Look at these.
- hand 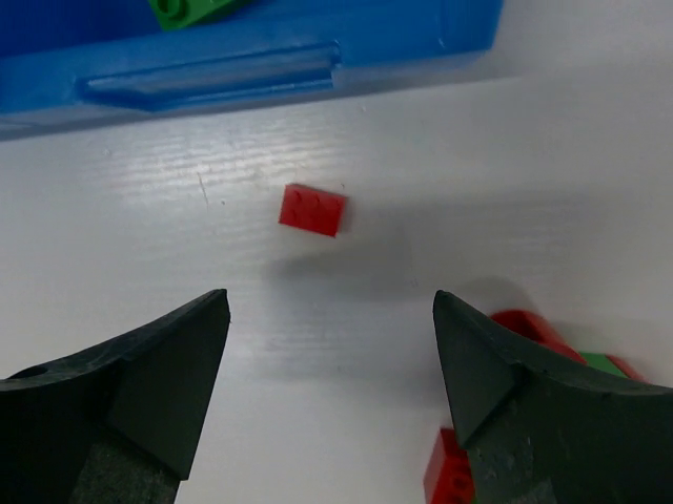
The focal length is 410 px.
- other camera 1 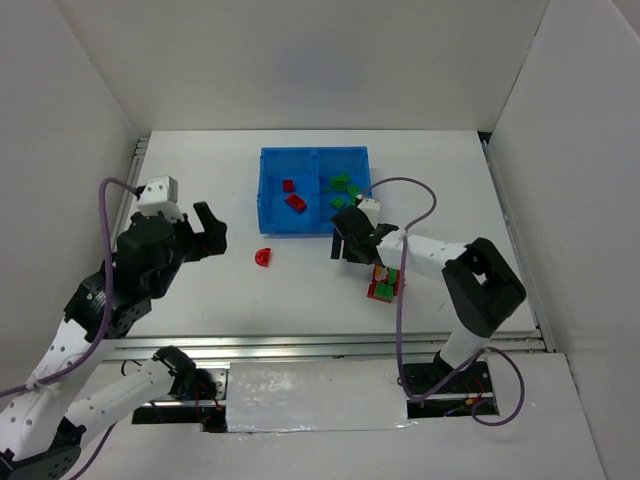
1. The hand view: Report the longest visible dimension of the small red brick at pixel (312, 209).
2.4 centimetres
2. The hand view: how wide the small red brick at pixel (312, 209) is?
1.6 centimetres
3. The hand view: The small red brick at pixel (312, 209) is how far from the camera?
16.5 centimetres
